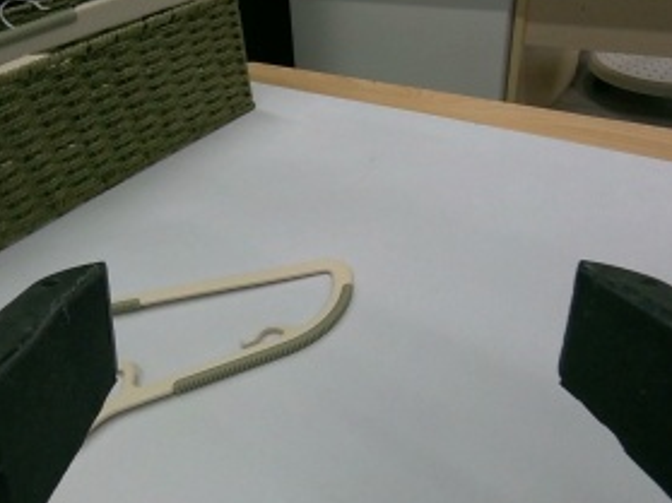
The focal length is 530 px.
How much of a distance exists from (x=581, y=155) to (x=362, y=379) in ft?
0.884

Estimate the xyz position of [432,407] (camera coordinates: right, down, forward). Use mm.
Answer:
(45, 74, 252)

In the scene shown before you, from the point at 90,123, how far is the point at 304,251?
0.219m

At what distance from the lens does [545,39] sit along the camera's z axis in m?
1.421

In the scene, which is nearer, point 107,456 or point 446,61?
point 107,456

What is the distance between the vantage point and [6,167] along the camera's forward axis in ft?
1.226

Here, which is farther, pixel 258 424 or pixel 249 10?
pixel 249 10

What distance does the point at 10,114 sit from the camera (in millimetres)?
366

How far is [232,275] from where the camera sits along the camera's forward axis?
34.1 centimetres

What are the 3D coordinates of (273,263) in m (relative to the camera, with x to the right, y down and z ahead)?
(-0.043, 0.008, 0.349)

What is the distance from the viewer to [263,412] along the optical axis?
25.7cm

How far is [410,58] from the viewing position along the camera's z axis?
160.5 cm

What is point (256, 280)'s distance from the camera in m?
0.333

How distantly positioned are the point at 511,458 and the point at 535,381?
0.148ft

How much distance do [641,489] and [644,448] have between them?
0.163m

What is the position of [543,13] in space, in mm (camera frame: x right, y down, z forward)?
(528, -613, 1390)

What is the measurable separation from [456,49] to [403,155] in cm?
121.4

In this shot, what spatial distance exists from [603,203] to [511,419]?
19.2cm

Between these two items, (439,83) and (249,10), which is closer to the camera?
(249,10)

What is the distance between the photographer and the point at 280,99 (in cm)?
57.2

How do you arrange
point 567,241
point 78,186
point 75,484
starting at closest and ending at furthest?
point 75,484 < point 567,241 < point 78,186

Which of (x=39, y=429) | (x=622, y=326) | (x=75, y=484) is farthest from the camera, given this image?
(x=75, y=484)

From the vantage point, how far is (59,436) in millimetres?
71
